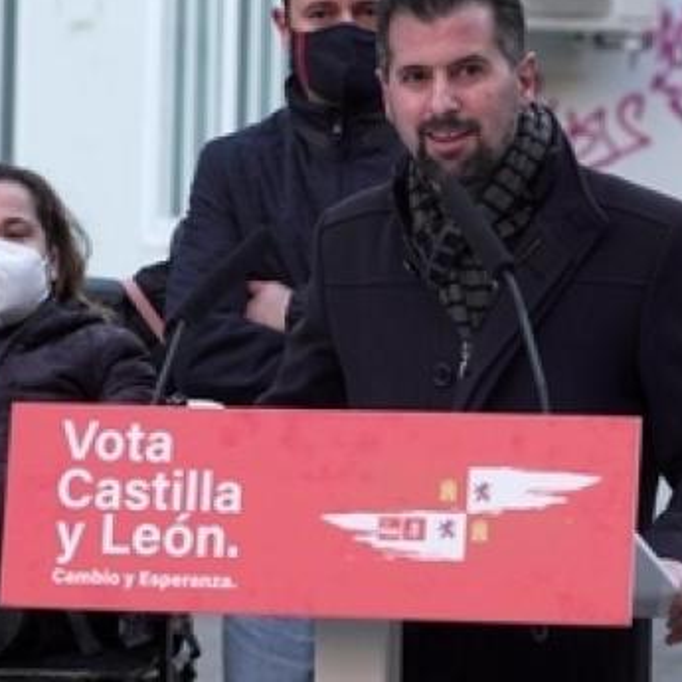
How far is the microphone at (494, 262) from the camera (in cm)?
482.8
